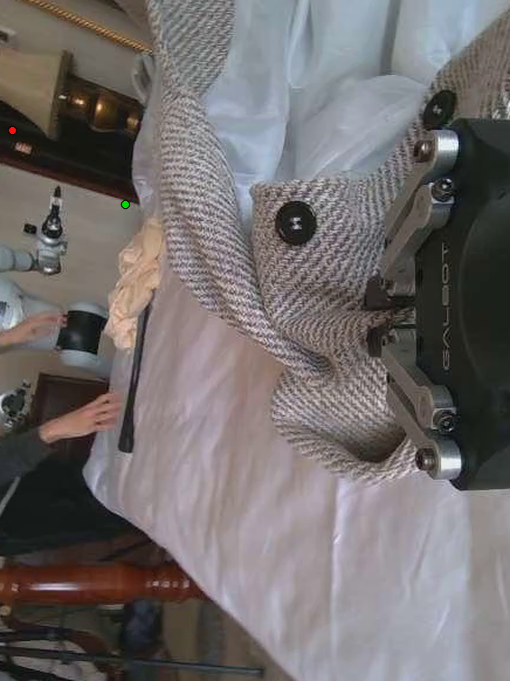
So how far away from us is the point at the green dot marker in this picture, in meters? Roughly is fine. Roughly 3.8 metres from the viewpoint.
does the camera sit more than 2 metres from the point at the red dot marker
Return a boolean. True
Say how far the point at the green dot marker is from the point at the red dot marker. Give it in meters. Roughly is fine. About 0.9 metres.
